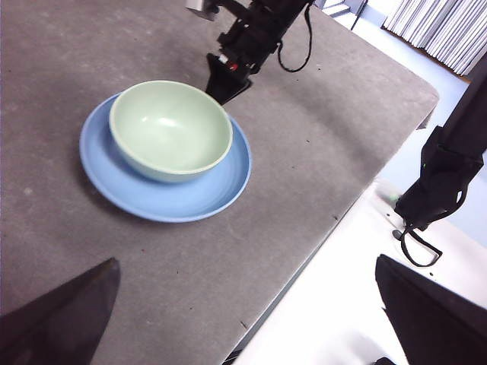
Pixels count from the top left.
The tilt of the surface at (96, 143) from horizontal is 33°.
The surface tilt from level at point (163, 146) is 11°.
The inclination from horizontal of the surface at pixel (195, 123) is 47°.
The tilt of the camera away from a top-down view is 42°.
